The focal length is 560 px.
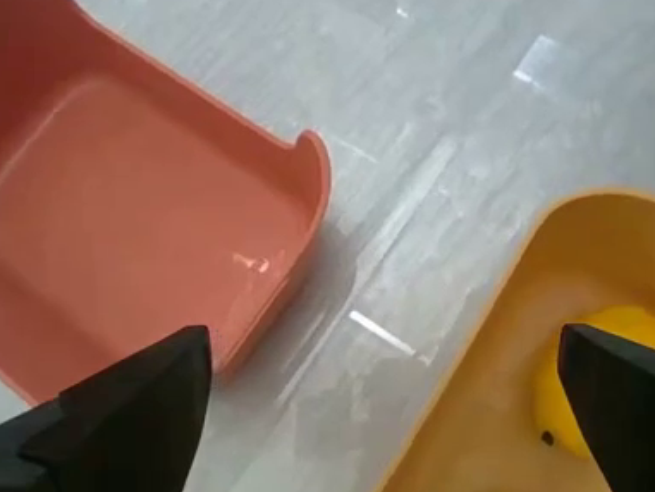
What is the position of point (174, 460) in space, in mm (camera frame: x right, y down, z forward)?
(-25, 35, 89)

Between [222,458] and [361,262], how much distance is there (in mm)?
120

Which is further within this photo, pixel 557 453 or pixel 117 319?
pixel 117 319

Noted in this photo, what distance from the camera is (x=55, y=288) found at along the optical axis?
30.0cm

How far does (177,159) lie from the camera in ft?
1.012

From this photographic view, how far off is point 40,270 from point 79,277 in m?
0.024

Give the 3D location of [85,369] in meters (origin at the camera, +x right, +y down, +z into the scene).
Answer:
(-0.114, 0.058, 0.259)

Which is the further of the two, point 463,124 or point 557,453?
point 463,124

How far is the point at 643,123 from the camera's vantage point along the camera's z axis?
0.287m

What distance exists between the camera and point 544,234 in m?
0.213

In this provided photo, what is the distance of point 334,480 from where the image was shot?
0.265m

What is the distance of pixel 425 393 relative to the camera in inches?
10.60

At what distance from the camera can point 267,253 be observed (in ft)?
0.956

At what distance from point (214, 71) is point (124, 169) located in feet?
0.248

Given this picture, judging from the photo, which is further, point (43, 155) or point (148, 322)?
point (43, 155)

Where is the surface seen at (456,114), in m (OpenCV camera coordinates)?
(0.069, -0.070, 0.300)

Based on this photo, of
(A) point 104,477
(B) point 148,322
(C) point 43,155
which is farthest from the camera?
(C) point 43,155

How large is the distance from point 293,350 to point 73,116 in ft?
0.606

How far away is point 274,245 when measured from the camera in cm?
29.2

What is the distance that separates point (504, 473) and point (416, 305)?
8.9 cm

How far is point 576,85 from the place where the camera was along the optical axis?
29.5cm

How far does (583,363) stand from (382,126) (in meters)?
0.223

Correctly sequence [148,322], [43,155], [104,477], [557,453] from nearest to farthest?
[104,477]
[557,453]
[148,322]
[43,155]
